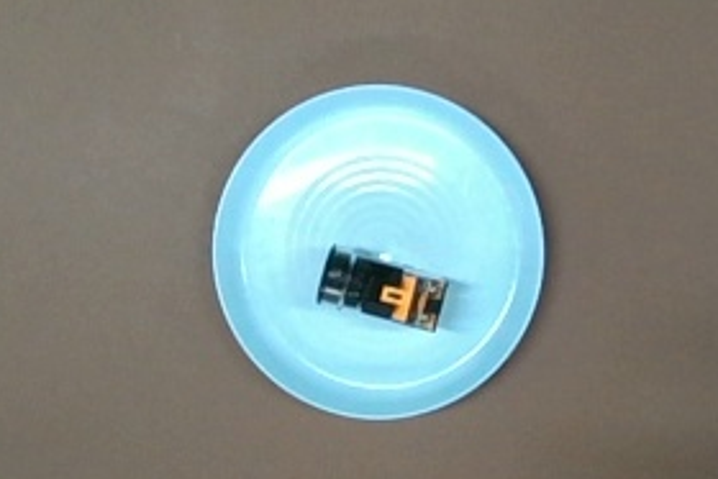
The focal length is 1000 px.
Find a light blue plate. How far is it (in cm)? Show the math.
Position in the image: (391, 175)
Opposite edges: (378, 85), (378, 418)
Apparent span = 418 − 85 = 333 px
Actual span ≈ 18.6 cm
Depth = focal length × actual span / apparent span = 1000 × 18.6 / 333 = 55.9 cm
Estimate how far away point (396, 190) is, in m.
0.561
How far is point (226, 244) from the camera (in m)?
0.565
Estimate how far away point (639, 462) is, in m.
0.563
